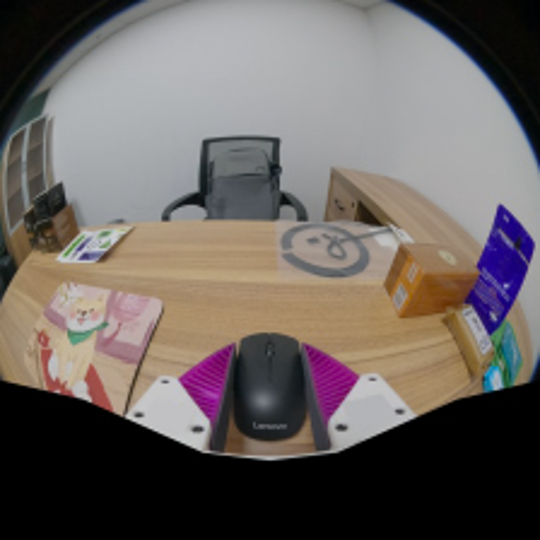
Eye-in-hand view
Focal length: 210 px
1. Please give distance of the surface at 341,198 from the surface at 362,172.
11.7 in
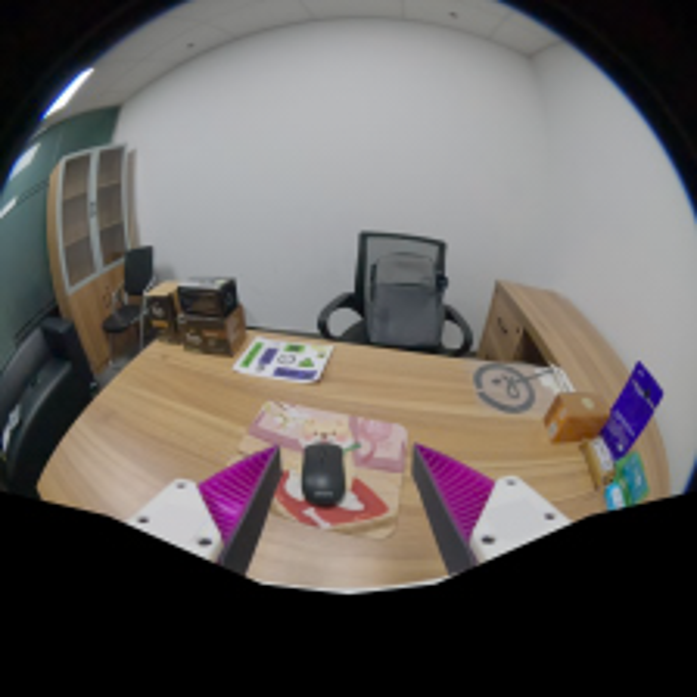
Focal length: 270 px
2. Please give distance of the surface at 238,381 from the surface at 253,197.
58.6 in
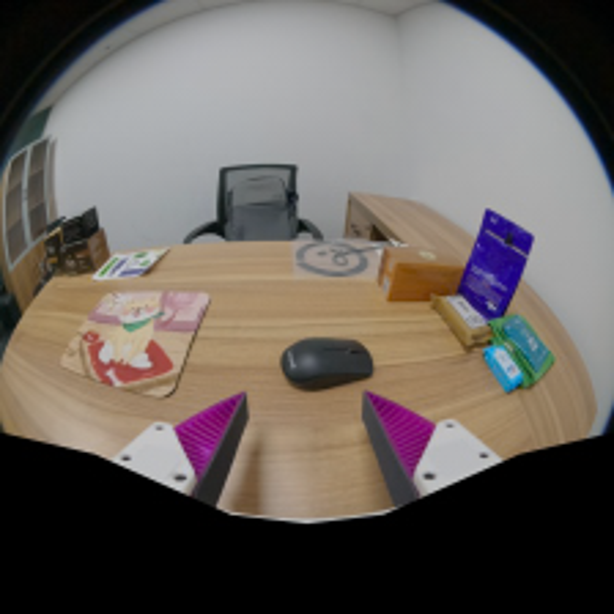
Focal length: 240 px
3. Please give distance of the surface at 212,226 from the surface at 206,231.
1.8 in
